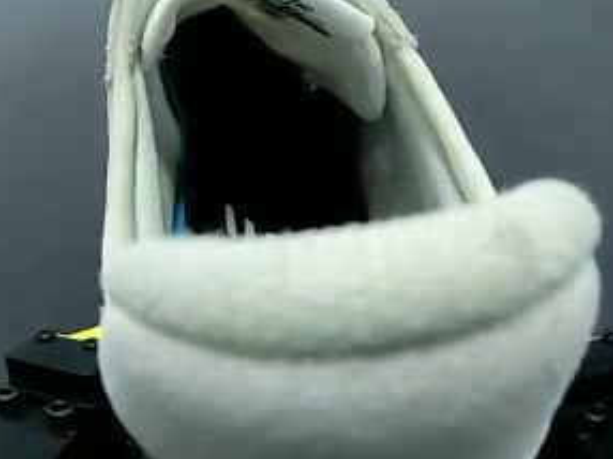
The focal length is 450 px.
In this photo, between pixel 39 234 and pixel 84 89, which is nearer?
pixel 39 234

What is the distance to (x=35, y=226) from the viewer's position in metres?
0.183

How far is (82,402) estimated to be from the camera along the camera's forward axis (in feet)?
0.247

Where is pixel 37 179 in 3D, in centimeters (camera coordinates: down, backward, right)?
(-2.0, -20.1, -13.8)

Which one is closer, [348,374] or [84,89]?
[348,374]

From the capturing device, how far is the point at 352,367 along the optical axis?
4.7cm

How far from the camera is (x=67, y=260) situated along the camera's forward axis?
6.74 inches

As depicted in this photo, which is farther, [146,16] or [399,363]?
[146,16]

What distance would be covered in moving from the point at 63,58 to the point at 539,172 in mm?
308

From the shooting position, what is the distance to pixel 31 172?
0.668 ft

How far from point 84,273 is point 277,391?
0.148 meters

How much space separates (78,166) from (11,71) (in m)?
0.150

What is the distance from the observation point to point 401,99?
8.8 centimetres

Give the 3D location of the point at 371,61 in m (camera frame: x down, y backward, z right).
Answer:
(-0.034, -0.087, 0.013)

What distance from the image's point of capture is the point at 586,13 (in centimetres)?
26.8

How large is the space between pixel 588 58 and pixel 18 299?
1.107ft

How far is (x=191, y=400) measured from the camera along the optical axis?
1.94 inches

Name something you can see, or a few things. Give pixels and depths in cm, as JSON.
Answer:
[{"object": "tongue", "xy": [268, 18], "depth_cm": 8.7}]
